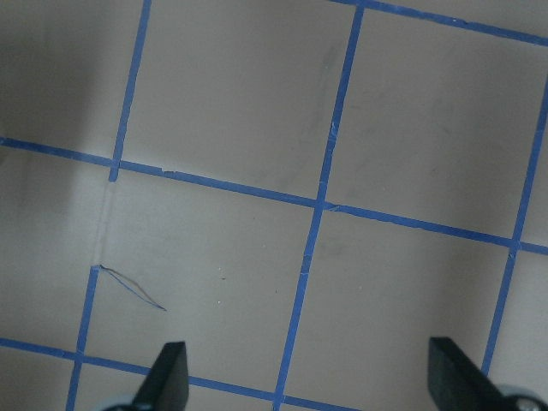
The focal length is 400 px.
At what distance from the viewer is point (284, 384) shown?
0.483 m

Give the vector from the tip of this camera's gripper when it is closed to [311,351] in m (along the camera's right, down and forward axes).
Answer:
(0.031, 0.119, 0.321)

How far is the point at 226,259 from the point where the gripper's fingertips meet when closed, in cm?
32.3

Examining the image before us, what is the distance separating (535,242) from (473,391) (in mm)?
444

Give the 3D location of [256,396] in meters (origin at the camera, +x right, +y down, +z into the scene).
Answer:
(-0.023, 0.231, 0.483)

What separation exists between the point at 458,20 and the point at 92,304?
1.798 ft

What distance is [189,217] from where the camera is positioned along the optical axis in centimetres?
47.3

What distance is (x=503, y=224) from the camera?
1.554 ft

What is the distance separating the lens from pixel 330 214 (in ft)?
1.553

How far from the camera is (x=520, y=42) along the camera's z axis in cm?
46.3

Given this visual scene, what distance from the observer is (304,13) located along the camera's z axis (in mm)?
462

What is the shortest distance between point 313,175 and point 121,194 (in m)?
0.229

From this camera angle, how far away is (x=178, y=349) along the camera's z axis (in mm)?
137

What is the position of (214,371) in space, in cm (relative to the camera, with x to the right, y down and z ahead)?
(-7.4, 20.1, 48.2)

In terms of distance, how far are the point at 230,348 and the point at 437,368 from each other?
0.379 meters

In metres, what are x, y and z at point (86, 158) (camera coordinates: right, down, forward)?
(-0.224, -0.055, 0.470)

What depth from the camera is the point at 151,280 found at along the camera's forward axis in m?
0.477

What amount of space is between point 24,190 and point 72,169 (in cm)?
6.3

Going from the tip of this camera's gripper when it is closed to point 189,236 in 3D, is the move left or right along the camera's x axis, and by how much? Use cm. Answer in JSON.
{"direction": "left", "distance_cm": 11.4}

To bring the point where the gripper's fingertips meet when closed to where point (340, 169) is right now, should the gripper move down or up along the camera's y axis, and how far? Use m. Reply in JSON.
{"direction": "up", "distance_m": 0.100}

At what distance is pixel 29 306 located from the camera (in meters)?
0.479

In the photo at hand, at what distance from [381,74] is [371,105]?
3.8cm
